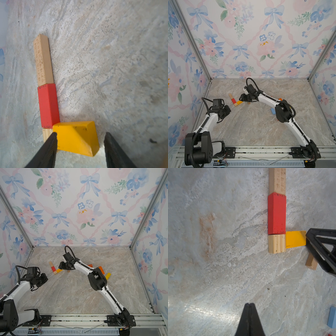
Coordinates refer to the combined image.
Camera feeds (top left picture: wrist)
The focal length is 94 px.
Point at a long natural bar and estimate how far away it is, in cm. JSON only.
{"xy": [43, 59], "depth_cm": 14.2}
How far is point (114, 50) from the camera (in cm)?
9.2
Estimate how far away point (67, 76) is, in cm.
13.1
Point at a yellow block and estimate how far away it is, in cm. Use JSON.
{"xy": [76, 136], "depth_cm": 10.2}
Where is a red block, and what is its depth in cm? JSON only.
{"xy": [48, 106], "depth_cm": 13.4}
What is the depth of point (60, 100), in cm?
14.0
